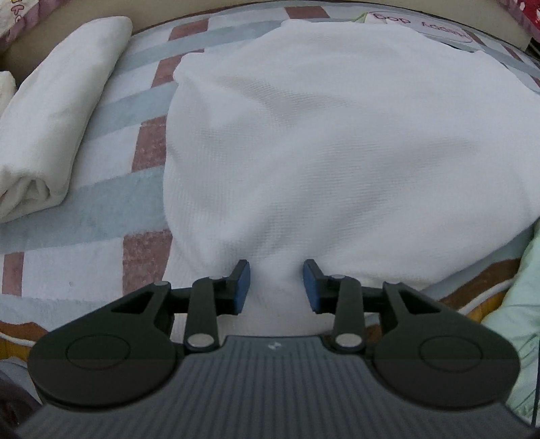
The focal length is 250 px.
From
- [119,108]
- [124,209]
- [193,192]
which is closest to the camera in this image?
[193,192]

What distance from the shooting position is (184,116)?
18.9cm

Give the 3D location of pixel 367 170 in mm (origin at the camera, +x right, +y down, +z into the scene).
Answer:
(56, -23, 139)

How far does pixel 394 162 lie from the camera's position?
13.9cm

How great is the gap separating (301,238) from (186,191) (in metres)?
0.085

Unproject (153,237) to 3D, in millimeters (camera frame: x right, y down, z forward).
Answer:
(-94, 21, 188)

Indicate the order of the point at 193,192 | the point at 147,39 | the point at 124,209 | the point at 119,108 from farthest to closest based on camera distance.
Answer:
1. the point at 147,39
2. the point at 119,108
3. the point at 124,209
4. the point at 193,192

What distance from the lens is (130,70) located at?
12.13 inches

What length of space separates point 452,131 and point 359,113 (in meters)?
0.074

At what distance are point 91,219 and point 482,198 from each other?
12.60 inches

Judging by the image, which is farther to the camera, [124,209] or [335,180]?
[124,209]

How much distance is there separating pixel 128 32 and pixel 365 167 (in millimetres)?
430

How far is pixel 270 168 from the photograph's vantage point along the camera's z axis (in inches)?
5.93

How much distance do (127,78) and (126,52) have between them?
0.373ft

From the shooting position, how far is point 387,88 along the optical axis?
169mm

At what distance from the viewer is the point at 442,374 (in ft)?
0.132

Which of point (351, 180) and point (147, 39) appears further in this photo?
point (147, 39)

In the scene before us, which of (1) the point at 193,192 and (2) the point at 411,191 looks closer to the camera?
(2) the point at 411,191

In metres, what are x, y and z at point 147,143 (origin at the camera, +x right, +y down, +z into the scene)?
(-0.125, -0.068, 0.231)

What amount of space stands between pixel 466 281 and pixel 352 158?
135 mm

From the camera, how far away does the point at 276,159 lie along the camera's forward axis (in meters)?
0.152

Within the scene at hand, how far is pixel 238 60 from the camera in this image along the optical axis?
0.209 meters

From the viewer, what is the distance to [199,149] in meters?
0.174
